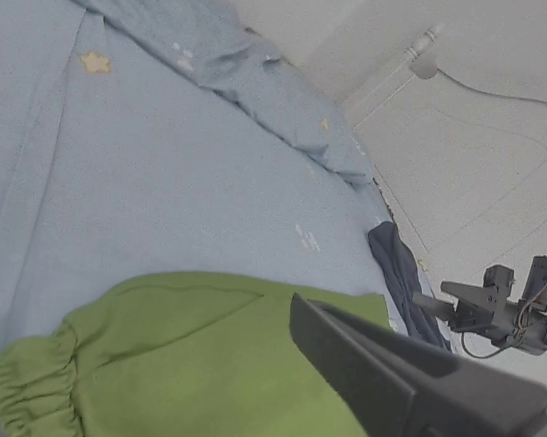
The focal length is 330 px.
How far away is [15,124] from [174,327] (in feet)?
0.470

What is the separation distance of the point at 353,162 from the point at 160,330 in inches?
27.56

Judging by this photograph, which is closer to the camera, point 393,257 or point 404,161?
point 393,257

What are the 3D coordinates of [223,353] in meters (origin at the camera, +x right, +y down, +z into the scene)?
(-0.022, 0.071, 0.172)

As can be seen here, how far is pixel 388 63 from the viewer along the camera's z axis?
1.301m

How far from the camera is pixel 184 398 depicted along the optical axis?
0.461 ft

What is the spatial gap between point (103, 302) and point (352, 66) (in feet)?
5.242

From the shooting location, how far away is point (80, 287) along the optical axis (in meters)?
0.135

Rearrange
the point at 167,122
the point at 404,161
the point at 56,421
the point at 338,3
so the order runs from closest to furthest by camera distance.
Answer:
the point at 56,421
the point at 167,122
the point at 404,161
the point at 338,3

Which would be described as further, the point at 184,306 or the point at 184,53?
the point at 184,53

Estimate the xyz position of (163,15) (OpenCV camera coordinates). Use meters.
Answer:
(-0.129, -0.268, 0.362)

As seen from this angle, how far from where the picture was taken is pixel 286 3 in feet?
4.569

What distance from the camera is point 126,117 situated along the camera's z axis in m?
0.232

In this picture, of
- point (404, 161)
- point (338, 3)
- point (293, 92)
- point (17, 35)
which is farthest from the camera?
point (338, 3)

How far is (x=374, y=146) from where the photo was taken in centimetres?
125.9

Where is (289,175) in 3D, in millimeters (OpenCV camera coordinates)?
(24, -61, 488)

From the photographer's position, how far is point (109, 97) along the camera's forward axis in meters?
0.227

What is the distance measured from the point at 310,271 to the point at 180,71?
287mm

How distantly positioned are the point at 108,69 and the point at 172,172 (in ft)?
0.390

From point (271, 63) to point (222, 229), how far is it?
0.475 m

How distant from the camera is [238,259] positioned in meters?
0.260

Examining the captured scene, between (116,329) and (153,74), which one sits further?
(153,74)

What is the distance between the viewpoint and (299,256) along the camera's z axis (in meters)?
0.363
